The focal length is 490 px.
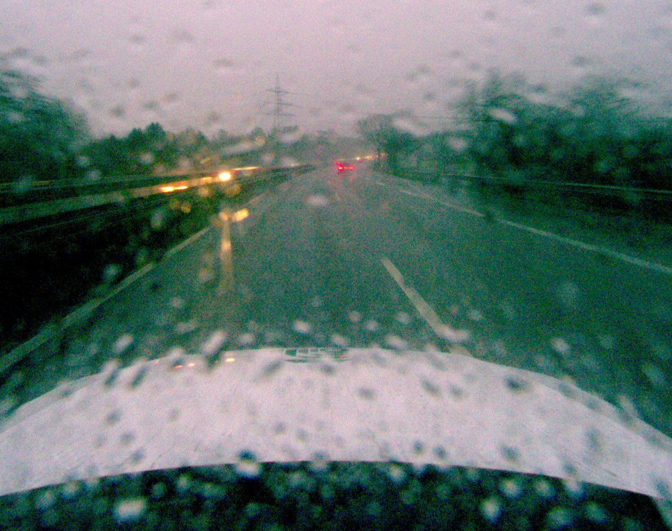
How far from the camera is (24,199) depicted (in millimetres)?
6092

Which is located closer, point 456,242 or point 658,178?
point 456,242

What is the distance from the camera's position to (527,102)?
29.1 m

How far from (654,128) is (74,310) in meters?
24.7

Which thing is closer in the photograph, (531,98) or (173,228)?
(173,228)

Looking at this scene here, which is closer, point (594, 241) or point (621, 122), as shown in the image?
point (594, 241)

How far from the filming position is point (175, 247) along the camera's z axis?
8997 millimetres

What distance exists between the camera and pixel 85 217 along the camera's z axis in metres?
7.76

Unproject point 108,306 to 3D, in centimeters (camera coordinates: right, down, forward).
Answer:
(-254, 44, 555)

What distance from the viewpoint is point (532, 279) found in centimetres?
668

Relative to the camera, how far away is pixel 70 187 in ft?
24.4

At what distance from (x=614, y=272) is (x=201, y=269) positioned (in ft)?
18.5

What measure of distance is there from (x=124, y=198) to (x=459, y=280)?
710 centimetres

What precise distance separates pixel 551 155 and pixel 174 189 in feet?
79.7

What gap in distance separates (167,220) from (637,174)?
18.4m

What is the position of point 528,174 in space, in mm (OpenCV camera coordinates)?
(11825, -5600, 30978)

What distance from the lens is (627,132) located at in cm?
2547

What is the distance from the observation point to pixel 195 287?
6293mm

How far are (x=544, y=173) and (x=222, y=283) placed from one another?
28104 millimetres

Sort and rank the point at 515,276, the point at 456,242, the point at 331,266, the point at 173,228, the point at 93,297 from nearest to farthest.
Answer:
the point at 93,297 → the point at 515,276 → the point at 331,266 → the point at 456,242 → the point at 173,228

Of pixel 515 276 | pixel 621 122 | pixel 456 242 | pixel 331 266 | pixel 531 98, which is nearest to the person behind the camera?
pixel 515 276

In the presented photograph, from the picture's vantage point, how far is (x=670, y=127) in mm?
21586

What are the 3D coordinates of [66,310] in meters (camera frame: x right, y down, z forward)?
(-2.90, 0.47, 5.32)
